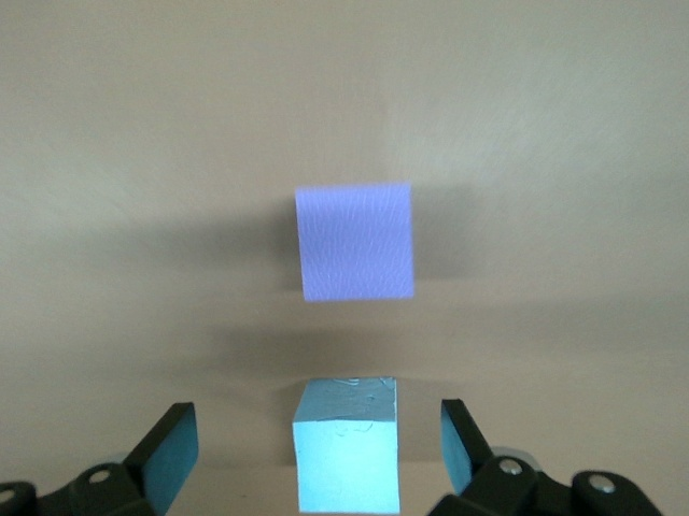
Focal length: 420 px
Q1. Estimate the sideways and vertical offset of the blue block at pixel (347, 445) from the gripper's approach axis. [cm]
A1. Aligning the claw with the blue block at pixel (347, 445) in the end effector's frame takes 1.1 cm to the right and 5.2 cm down.

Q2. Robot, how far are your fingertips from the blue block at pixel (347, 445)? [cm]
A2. Something like 8.2 cm.

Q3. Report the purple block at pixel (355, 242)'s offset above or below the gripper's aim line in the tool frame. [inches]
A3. The up/down offset of the purple block at pixel (355, 242) from the tool axis, in gripper coordinates, is 2.4 in up.

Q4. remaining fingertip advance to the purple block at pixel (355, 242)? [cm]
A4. Approximately 6.3 cm.

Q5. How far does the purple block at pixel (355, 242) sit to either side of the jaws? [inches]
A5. For the purple block at pixel (355, 242): 0.6 in to the right.

